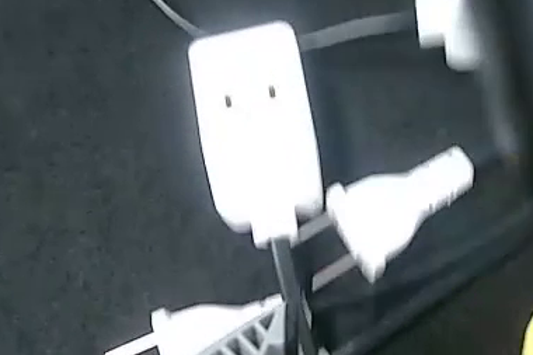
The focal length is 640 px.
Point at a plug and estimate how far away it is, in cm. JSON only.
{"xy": [250, 91], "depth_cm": 16.7}
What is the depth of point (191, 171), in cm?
18.3
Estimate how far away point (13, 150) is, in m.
0.190
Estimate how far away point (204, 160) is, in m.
0.183
